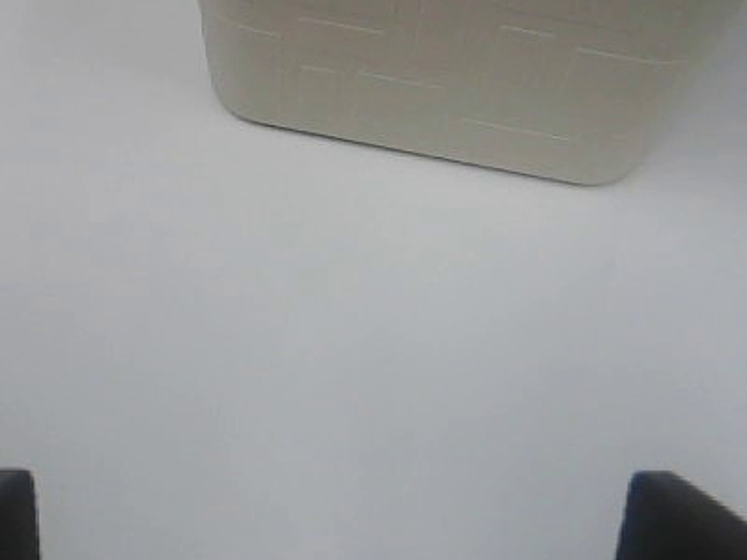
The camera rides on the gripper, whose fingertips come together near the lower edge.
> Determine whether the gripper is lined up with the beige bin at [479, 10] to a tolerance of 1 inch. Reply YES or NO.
NO
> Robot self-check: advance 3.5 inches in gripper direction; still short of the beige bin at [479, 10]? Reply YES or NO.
YES
